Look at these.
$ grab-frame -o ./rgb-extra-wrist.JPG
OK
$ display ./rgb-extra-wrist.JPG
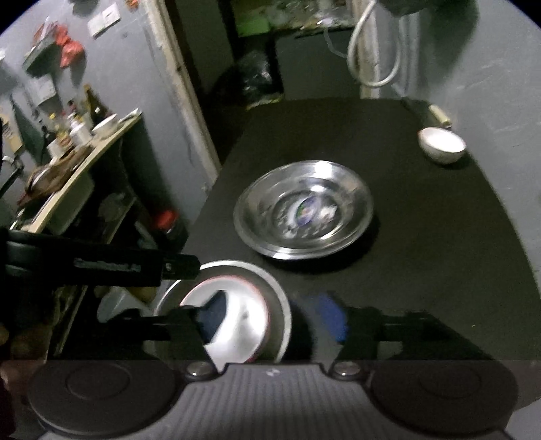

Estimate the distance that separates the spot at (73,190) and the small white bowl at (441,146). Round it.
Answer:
Straight line: 116 cm.
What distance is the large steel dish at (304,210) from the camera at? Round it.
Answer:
I'd say 33 cm.
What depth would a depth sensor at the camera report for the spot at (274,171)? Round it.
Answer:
The camera is 35 cm from the spot at (274,171).
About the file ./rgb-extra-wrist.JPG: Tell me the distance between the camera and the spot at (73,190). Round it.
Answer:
74 cm, roughly.
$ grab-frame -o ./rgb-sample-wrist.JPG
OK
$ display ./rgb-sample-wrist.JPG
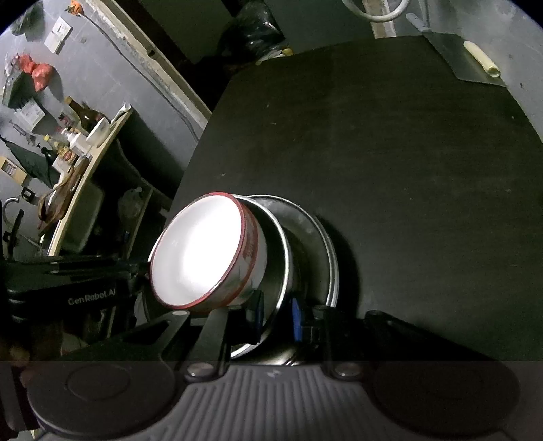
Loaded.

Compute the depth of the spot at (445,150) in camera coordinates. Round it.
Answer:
Close to 20 cm.
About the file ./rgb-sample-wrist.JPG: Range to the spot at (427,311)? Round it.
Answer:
Close to 16 cm.
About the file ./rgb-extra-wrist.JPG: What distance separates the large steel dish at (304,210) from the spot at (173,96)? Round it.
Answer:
89 cm
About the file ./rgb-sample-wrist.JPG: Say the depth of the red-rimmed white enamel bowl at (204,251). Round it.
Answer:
15 cm.
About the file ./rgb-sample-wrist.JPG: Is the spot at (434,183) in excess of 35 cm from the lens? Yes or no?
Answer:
no
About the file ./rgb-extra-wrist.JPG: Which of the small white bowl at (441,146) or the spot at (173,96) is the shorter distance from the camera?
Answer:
The small white bowl at (441,146) is the nearer one.
